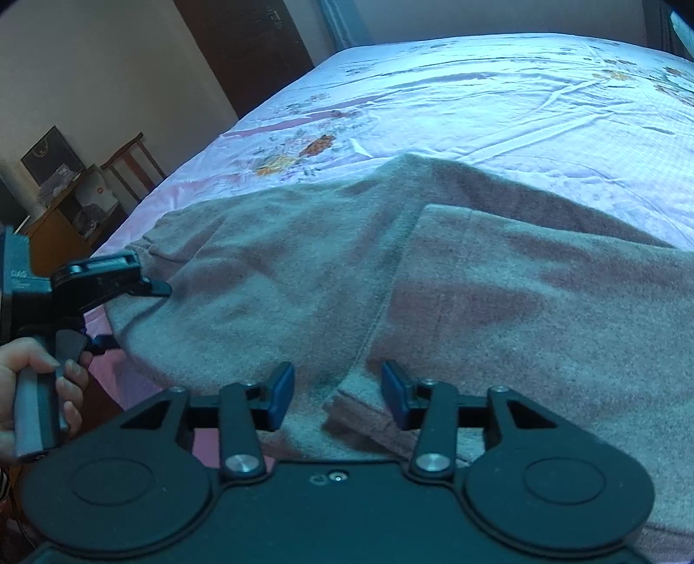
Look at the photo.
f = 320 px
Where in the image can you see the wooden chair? (135, 165)
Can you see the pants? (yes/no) Yes
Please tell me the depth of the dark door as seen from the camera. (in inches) 66.6 inches
